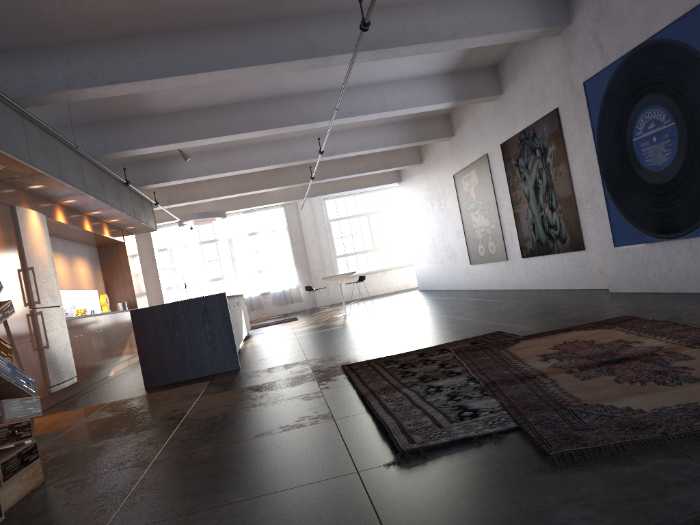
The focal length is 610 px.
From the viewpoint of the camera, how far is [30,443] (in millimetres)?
3629

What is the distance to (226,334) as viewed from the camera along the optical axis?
24.4 ft

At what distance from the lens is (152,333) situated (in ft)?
24.0

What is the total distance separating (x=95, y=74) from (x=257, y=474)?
5.57m

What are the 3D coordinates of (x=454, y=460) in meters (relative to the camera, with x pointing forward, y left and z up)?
(2.60, -0.34, -0.79)

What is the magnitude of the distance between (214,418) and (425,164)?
40.8 feet

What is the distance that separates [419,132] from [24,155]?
27.8 ft

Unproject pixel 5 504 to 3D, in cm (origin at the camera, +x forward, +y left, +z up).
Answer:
(316, 193, -119)

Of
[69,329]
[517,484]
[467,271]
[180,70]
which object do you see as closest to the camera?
[517,484]

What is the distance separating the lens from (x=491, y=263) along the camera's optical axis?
12691 millimetres

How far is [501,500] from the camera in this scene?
210 cm

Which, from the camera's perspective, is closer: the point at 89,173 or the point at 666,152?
the point at 666,152

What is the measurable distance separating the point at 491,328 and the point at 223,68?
4248 millimetres

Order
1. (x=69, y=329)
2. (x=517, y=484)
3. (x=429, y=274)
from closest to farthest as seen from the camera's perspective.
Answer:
(x=517, y=484) → (x=69, y=329) → (x=429, y=274)

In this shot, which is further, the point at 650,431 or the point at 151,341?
the point at 151,341

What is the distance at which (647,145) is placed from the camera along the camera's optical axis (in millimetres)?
6633

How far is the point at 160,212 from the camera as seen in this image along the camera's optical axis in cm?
1789

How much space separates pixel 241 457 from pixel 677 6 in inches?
224

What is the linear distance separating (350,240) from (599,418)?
19.3 meters

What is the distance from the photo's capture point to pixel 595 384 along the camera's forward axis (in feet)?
10.8

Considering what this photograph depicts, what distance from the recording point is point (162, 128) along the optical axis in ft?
31.6

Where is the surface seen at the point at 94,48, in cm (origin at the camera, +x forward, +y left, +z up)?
(674, 313, 253)

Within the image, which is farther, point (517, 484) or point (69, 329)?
point (69, 329)
